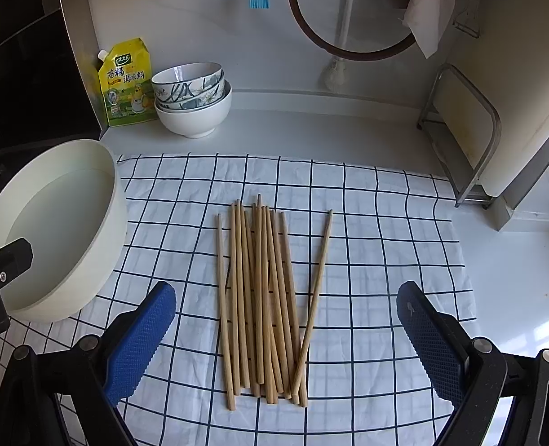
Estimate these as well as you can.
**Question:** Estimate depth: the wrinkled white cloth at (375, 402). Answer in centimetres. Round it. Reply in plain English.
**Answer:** In this image, the depth of the wrinkled white cloth at (375, 402) is roughly 23 centimeters.

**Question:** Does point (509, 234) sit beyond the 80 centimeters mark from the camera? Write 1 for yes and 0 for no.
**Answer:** 0

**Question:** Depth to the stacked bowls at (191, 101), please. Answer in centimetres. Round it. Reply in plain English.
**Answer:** The estimated depth of the stacked bowls at (191, 101) from the camera is 37 centimeters.

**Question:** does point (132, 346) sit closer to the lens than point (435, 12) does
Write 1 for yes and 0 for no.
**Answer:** 1

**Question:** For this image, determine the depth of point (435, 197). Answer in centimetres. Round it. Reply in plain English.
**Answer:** In this image, the depth of point (435, 197) is roughly 35 centimeters.

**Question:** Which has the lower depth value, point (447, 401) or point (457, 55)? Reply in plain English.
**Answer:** For point (447, 401) versus point (457, 55), closer to the camera is point (447, 401).

